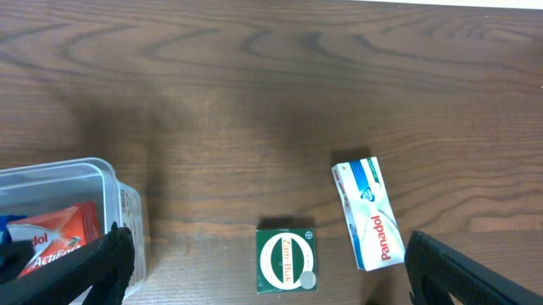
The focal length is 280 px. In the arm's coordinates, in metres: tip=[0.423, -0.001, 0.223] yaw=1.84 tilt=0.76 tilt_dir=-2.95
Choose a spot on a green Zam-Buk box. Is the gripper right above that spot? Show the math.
Green Zam-Buk box: pixel (285, 245)
Spot straight below the gripper: (254, 246)
Gap right in the image ≈ 0.033 m
Gap up in the image ≈ 0.001 m
Image right, in the arm's axes = (cos(yaw), sin(yaw)) = (cos(1.84), sin(1.84)) = (-0.266, 0.964)
Image up, in the arm's axes = (-sin(yaw), cos(yaw)) = (-0.964, -0.266)
Move = gap right · image right + gap up · image up = 0.033 · (-0.266, 0.964) + 0.001 · (-0.964, -0.266) = (-0.010, 0.032) m
New position = tip + move = (0.423, -0.001) + (-0.010, 0.032) = (0.413, 0.031) m
Length of the move = √((-0.010)² + 0.032²) = 0.034 m
Lined up (within 0.02 m)? 0.034 ≥ 0.02, so no
